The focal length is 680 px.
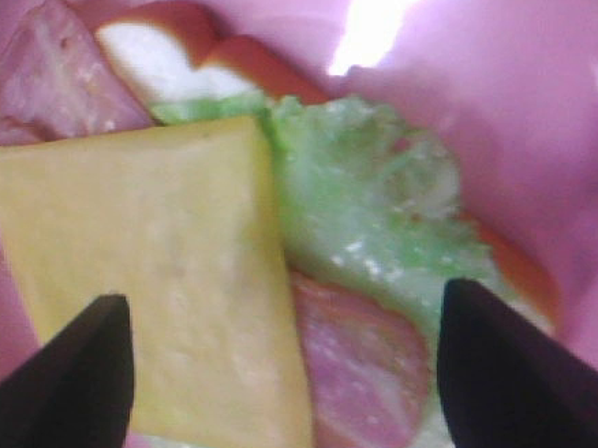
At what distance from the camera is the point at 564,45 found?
137mm

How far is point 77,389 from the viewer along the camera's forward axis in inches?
3.65

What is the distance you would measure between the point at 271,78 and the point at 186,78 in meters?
0.020

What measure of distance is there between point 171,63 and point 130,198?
0.110 ft

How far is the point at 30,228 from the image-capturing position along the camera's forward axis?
0.175 metres

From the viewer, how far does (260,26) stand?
16.4 cm

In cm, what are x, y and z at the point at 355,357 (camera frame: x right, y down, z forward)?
(1.3, 3.0, 15.7)

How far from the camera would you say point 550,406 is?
8.3 centimetres

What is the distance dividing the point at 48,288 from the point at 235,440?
0.203 feet

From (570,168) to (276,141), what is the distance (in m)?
0.063

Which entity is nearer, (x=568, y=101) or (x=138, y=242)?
(x=568, y=101)

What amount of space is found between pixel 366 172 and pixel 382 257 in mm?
19

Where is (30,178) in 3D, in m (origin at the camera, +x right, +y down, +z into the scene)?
(-0.068, -0.012, 0.170)

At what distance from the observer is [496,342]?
9.9cm

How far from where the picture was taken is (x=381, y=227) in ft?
0.482

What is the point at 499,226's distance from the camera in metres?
0.159

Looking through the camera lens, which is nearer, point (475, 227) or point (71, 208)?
point (475, 227)

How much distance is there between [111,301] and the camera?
11.3cm

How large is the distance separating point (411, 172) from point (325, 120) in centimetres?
2.1

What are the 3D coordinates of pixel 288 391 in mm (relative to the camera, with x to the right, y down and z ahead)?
(-2, 39, 163)
